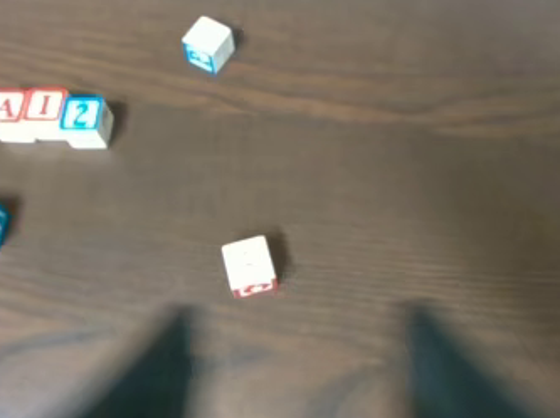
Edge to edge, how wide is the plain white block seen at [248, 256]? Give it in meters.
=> About 0.030 m across.
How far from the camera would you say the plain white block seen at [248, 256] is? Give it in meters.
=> That's 0.362 m.
